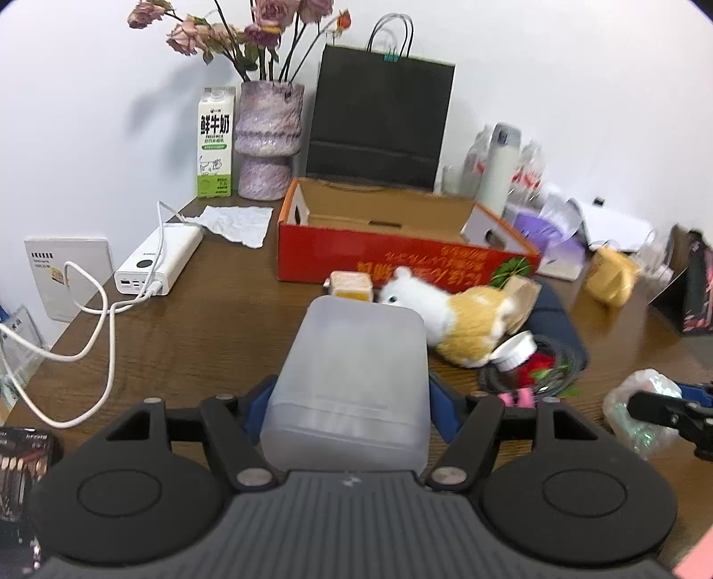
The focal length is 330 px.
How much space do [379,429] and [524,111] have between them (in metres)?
0.824

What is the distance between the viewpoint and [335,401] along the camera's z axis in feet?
0.374

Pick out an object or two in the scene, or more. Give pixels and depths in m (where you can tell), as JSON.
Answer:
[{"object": "translucent white plastic container", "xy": [352, 374], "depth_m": 0.125}, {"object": "bag", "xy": [645, 434]}, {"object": "brown desk", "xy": [214, 321], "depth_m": 0.302}, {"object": "red cardboard box", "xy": [401, 258]}]

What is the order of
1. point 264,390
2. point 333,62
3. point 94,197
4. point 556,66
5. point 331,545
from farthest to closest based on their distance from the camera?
point 94,197
point 556,66
point 333,62
point 264,390
point 331,545

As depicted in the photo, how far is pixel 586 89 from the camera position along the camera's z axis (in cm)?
57.8

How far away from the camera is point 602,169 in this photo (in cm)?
70.0

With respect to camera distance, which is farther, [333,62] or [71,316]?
[71,316]

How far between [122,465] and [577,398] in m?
0.352

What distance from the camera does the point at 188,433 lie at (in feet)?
0.286

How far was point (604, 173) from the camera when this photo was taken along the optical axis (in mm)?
708

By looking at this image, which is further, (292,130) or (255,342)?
(292,130)

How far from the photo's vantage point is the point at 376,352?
0.445ft

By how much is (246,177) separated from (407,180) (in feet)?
1.047

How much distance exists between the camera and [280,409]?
0.361 feet

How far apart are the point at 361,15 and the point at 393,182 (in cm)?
38.9

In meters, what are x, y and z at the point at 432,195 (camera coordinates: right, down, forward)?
(0.139, -0.180, 0.555)

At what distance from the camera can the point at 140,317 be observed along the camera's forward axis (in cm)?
28.8

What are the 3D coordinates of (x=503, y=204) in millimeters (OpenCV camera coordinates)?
(319, -198, 636)
